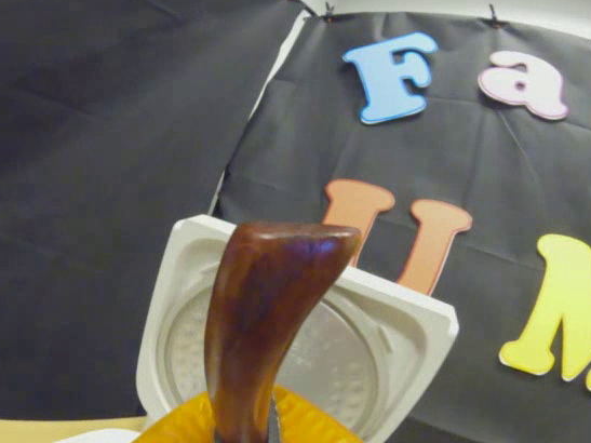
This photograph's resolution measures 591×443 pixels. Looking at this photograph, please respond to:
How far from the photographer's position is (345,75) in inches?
36.16

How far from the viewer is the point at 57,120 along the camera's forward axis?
0.659 meters

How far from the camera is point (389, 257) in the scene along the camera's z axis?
2.241ft

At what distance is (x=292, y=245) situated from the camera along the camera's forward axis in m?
0.079

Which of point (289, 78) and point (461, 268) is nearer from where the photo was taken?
point (461, 268)

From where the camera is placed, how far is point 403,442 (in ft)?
1.636

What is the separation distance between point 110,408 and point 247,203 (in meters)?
0.837

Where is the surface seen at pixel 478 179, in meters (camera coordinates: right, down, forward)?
(0.410, -0.112, 0.691)

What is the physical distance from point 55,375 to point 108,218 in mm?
524

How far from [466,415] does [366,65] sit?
991 millimetres

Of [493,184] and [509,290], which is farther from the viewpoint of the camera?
[493,184]

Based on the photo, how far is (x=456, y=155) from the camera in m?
0.732

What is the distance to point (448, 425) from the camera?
48.7cm

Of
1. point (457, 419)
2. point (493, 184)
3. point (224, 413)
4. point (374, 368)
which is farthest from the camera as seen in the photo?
point (493, 184)

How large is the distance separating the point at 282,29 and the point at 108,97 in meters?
0.717

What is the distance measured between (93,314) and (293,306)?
0.870m

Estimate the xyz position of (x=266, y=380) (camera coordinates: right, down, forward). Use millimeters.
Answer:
(-7, 50, 87)

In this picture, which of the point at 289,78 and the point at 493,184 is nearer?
the point at 493,184

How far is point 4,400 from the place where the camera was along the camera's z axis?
58.4 cm

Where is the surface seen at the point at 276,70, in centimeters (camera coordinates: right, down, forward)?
(-4.5, -55.2, 101.8)

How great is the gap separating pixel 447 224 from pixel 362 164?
25.3 centimetres

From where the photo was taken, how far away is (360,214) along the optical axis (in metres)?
0.726

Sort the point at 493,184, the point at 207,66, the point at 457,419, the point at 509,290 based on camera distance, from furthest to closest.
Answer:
1. the point at 207,66
2. the point at 493,184
3. the point at 509,290
4. the point at 457,419
